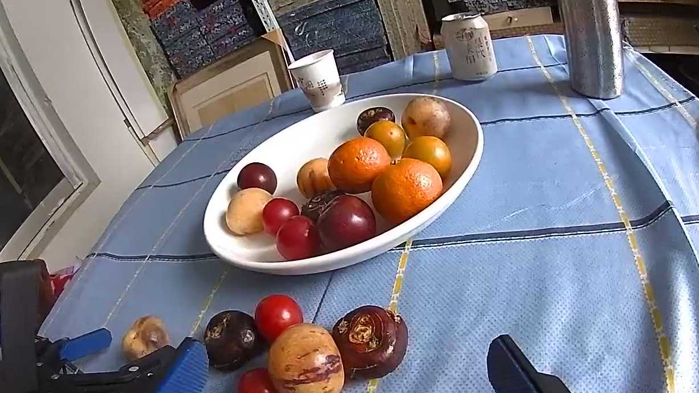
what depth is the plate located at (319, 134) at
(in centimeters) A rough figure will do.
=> 39 cm
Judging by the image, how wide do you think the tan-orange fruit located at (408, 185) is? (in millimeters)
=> 46 mm
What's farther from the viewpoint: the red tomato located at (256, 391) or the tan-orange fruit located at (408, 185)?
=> The tan-orange fruit
